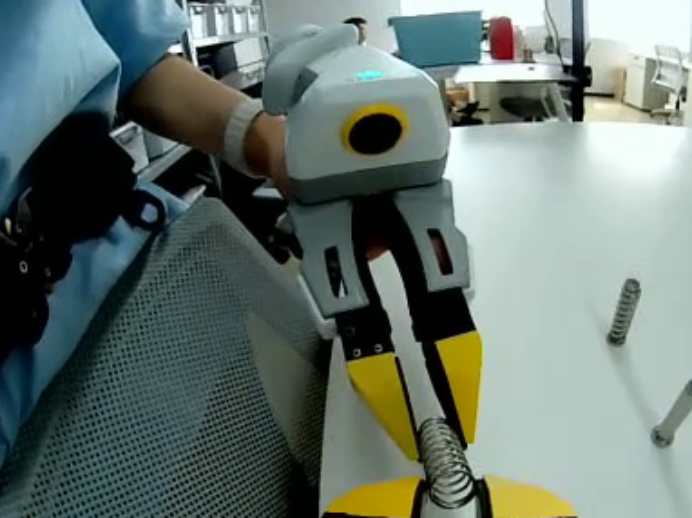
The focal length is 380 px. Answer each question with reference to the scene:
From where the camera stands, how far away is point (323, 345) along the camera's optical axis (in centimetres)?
34.1

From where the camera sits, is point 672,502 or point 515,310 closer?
point 672,502

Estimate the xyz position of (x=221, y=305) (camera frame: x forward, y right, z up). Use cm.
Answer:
(28.2, -9.6, -3.3)

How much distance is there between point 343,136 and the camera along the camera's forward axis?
6.06 inches

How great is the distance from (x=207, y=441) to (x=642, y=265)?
0.408 m

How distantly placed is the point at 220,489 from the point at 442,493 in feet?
0.554

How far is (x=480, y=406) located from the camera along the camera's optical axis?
0.231 meters

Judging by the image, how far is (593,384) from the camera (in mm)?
216

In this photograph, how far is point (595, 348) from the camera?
0.786ft

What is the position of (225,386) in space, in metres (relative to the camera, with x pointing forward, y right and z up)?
(0.253, -0.089, -0.086)

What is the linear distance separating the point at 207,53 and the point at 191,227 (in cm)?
348.1

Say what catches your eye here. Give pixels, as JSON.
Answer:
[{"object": "mesh chair", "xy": [154, 435]}]

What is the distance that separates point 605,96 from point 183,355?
497.1cm

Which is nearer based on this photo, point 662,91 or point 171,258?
point 171,258

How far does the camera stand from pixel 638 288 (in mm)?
206

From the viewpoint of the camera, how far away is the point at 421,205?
0.620 ft

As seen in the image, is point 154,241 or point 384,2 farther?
point 384,2

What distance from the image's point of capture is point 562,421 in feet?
0.663
